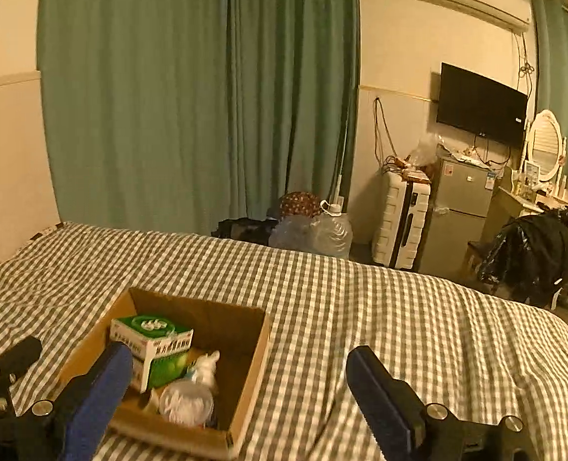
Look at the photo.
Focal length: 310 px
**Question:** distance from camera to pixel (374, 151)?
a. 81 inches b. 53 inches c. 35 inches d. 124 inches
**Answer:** a

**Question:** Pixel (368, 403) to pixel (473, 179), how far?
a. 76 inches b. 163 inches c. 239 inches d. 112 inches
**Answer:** a

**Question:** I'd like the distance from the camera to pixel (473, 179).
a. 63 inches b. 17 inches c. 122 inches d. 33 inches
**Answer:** a

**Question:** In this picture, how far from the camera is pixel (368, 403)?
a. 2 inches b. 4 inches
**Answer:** b

